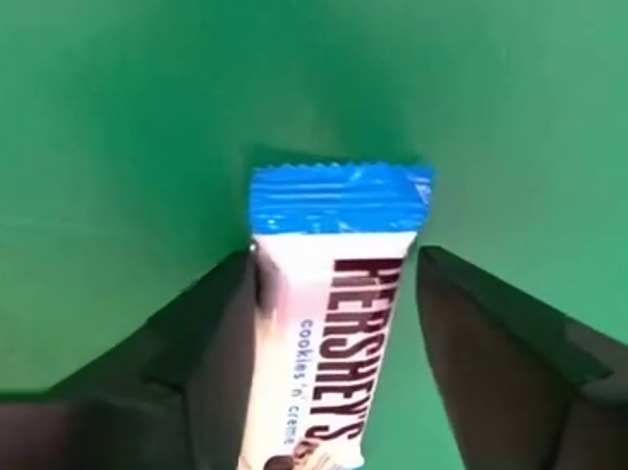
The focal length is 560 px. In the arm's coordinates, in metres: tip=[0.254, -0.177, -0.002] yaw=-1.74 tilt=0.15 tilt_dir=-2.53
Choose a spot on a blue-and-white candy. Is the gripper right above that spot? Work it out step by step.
Blue-and-white candy: pixel (335, 330)
Going straight down, the gripper lands at: (331, 285)
Gap right in the image ≈ -0.001 m
Gap up in the image ≈ -0.003 m
Image right, in the arm's axes = (cos(yaw), sin(yaw)) = (cos(-1.74), sin(-1.74)) = (-0.168, -0.986)
Image up, in the arm's axes = (-sin(yaw), cos(yaw)) = (0.986, -0.168)
Move = gap right × image right + gap up × image up = -0.001 × (-0.168, -0.986) + (-0.003) × (0.986, -0.168) = (-0.003, 0.001) m
New position = tip + move = (0.254, -0.177) + (-0.003, 0.001) = (0.251, -0.176) m
Length of the move = √((-0.003)² + 0.001²) = 0.003 m
Lined up (within 0.02 m)? 0.003 < 0.02, so yes
